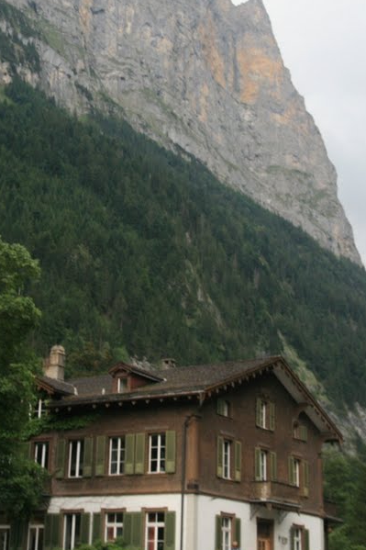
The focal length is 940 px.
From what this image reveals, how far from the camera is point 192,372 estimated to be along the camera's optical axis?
48.4 m

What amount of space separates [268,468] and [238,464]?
131 inches

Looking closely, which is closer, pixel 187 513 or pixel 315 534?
pixel 187 513

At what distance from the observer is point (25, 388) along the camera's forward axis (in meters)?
36.3

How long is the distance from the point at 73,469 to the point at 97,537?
3847 mm

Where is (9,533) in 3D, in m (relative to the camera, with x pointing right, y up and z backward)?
(-8.35, -12.37, -45.86)

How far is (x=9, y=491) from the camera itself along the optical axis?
1502 inches

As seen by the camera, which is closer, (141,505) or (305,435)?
(141,505)

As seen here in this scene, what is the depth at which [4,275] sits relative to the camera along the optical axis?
3735cm

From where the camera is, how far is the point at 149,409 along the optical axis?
141 feet

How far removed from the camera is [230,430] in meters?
44.3

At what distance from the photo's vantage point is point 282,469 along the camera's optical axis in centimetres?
4862

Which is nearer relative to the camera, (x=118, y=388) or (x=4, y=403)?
(x=4, y=403)

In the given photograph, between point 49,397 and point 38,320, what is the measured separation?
10.3m

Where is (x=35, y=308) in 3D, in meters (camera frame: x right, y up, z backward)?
(-5.85, -1.34, -37.13)

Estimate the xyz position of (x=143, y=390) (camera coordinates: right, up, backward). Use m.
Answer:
(-1.83, -5.33, -43.82)

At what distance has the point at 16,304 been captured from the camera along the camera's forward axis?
119 ft

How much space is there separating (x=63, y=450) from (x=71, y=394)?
9.75 ft

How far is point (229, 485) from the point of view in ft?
143

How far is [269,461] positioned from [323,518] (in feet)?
22.0

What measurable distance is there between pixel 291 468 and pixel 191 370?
7.22 metres
